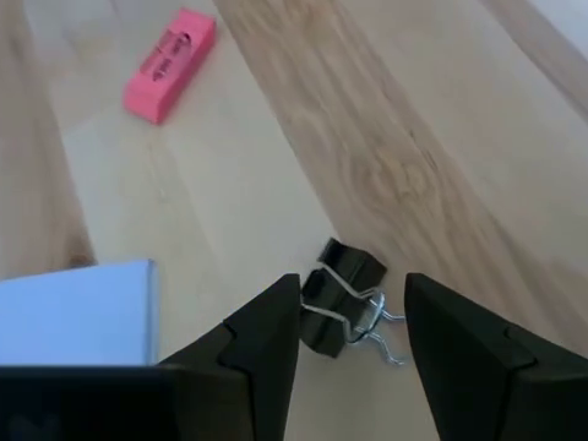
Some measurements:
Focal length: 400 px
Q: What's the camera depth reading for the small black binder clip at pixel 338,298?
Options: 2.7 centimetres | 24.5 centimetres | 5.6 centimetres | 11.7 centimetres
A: 11.7 centimetres
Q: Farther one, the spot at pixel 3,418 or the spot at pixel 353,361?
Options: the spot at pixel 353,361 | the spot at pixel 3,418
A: the spot at pixel 353,361
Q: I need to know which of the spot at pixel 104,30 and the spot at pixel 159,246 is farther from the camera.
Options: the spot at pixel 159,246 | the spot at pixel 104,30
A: the spot at pixel 104,30
